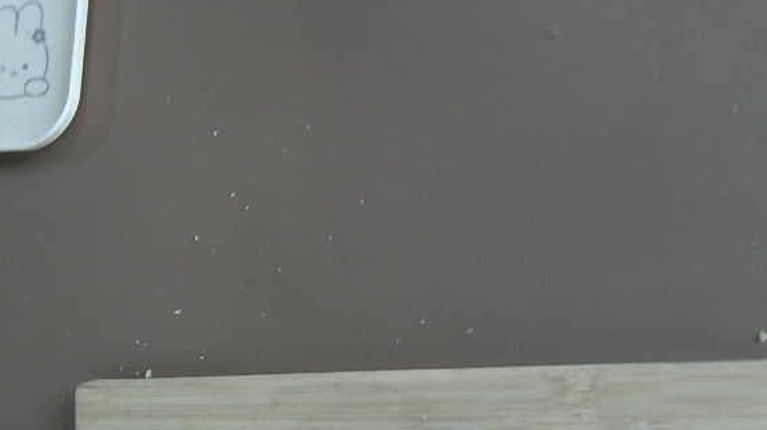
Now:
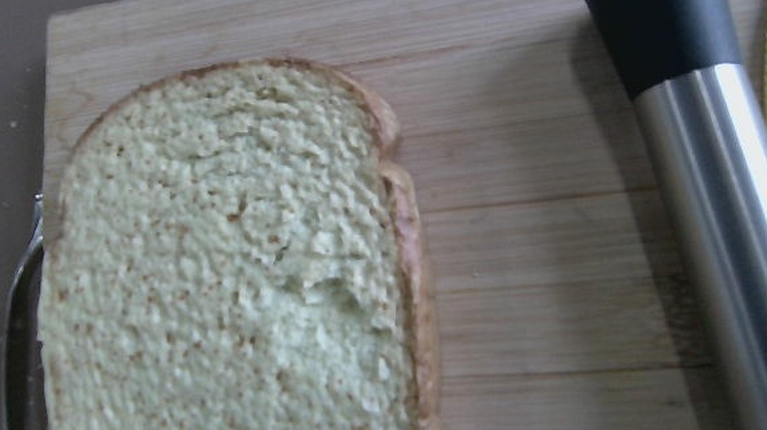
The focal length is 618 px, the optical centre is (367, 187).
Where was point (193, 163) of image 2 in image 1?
out of view
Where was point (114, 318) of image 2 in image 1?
out of view
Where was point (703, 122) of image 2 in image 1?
out of view
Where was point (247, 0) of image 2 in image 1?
[208, 403]
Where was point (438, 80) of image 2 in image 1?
out of view
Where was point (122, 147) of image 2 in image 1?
out of view
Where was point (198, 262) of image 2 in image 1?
out of view
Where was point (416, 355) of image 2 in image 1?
out of view
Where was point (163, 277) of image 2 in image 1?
out of view
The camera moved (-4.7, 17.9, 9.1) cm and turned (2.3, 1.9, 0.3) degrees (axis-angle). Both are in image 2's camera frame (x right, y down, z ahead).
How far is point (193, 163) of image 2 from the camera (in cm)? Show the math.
Same point in image 1: out of view, so can't triangulate
Depth ≈ 17.8 cm
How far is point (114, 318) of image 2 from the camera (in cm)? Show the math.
Same point in image 1: out of view, so can't triangulate
Depth ≈ 17.8 cm
